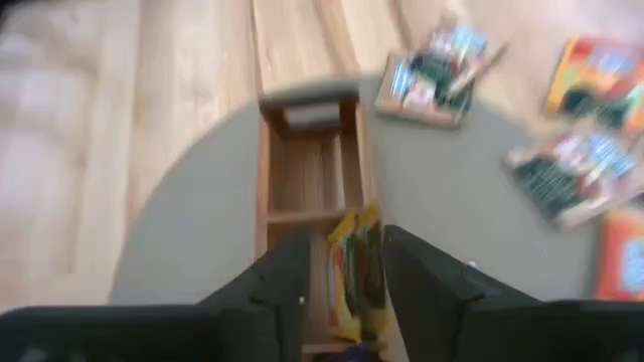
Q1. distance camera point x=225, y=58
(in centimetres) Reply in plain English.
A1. The depth of point x=225, y=58 is 33.4 cm.

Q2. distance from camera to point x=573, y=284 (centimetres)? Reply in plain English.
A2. The z-distance from the camera to point x=573, y=284 is 21.0 cm.

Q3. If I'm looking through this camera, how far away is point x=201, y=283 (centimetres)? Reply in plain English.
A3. From the lens, point x=201, y=283 is about 25.1 cm away.

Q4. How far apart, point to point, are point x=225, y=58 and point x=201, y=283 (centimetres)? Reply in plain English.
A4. Taking depth into account, point x=225, y=58 and point x=201, y=283 are 22.1 cm apart.

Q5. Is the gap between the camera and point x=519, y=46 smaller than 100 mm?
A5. no

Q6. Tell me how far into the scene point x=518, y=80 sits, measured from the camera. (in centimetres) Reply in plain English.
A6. The camera is separated from point x=518, y=80 by 27.0 cm.

